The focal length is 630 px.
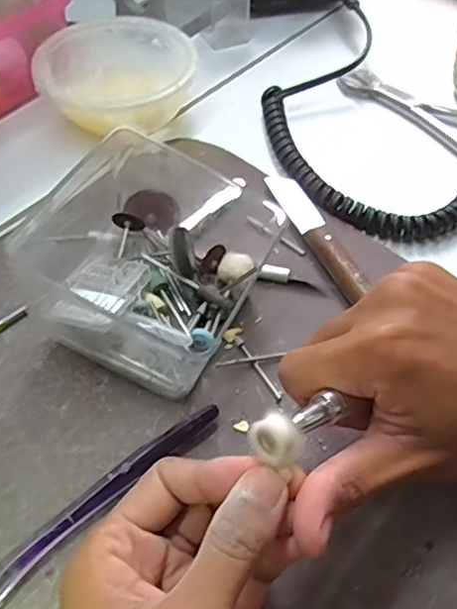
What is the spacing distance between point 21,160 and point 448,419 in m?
0.32

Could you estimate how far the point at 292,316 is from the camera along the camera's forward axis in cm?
33.6

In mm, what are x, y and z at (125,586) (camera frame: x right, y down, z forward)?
(-32, 91, 202)

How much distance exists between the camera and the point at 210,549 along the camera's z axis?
7.64 inches

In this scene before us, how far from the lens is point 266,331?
13.03 inches

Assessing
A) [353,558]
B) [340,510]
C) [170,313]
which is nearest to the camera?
[340,510]

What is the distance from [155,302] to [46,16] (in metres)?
0.24

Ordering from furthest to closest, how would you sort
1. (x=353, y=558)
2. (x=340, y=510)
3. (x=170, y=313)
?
(x=170, y=313), (x=353, y=558), (x=340, y=510)

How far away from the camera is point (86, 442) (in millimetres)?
292

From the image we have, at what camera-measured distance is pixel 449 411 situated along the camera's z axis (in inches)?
8.49

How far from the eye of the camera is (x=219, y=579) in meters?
0.19

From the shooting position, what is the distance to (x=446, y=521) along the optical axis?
26.2cm

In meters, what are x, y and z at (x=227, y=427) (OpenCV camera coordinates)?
(0.001, 0.058, 0.294)

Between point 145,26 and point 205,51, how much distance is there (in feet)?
0.23

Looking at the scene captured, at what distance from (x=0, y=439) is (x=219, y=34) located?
1.225 feet

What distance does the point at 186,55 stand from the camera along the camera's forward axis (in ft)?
1.37

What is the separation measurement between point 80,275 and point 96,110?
0.467 ft

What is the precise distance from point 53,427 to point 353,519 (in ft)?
0.47

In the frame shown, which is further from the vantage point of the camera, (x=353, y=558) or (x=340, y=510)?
(x=353, y=558)

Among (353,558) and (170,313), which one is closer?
(353,558)

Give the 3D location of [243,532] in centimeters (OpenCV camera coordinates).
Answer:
(0.5, 7.3, 19.9)

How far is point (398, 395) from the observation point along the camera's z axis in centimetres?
21.6
